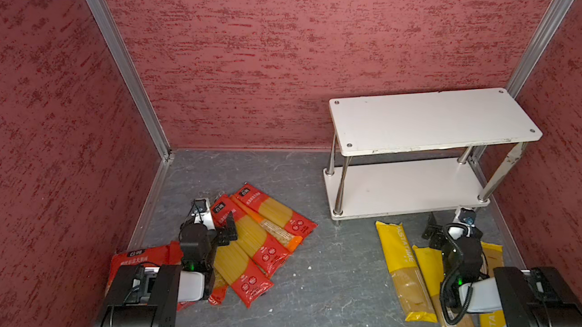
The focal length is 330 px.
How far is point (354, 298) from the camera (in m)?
0.88
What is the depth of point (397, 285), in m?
0.90
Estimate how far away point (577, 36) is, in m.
0.82
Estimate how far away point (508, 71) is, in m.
1.01
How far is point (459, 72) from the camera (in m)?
1.01
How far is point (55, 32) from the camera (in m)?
0.72
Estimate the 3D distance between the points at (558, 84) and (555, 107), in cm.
5.9
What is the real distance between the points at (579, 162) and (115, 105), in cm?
126.0
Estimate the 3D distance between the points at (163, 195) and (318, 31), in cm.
73.5
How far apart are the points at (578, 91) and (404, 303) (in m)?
0.69
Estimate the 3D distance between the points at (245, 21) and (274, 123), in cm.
36.9
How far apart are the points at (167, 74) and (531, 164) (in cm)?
114.8
